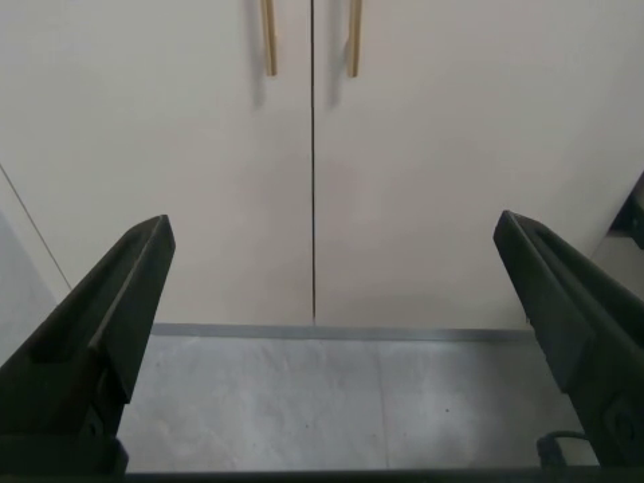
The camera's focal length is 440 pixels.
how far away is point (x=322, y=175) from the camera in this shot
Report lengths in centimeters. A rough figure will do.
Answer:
Somewhere near 54cm.
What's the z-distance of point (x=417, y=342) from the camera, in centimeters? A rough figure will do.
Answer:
Roughly 84cm.
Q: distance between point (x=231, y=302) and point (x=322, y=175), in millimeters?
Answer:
Straight line: 284mm.
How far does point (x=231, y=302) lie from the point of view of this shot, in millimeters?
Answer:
Maybe 700mm.
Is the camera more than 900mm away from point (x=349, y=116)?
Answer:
No
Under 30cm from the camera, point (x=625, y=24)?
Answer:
No
